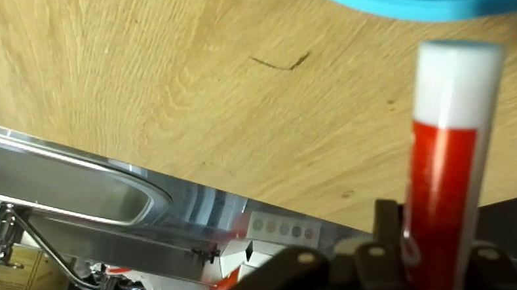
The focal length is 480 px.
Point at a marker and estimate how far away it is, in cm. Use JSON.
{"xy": [444, 193], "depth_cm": 11.7}
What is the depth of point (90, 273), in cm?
104.2
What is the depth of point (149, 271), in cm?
101.4
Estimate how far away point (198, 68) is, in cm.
31.1
